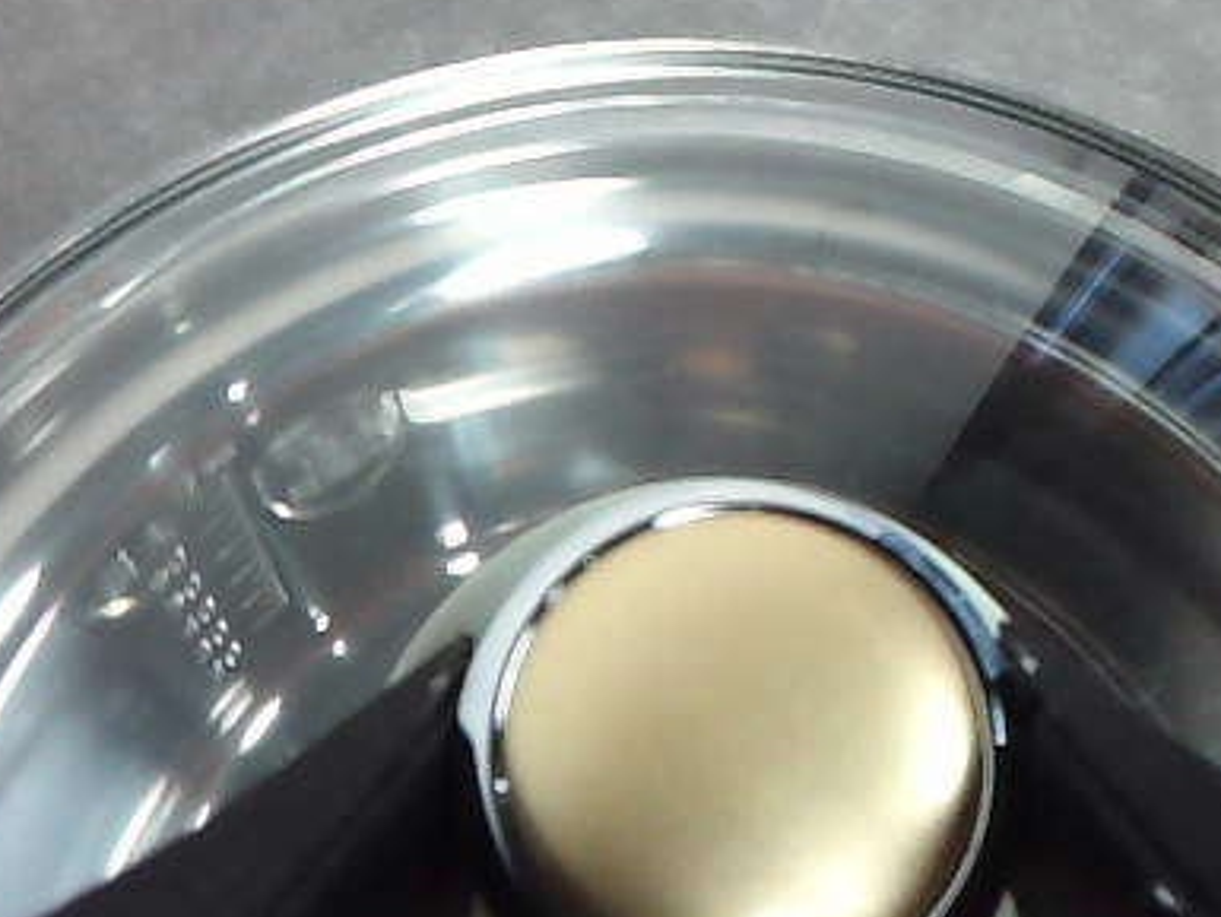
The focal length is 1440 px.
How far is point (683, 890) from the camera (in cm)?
9.9
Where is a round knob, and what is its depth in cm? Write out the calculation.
Location: (746, 731)
Endpoints: (505, 756), (991, 756)
Apparent span = 991 - 505 = 486 px
Actual span ≈ 3.6 cm
Distance from the camera = focal length × actual span / apparent span = 1440 × 3.6 / 486 = 10.7 cm
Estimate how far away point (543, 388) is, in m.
0.207
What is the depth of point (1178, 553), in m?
0.194
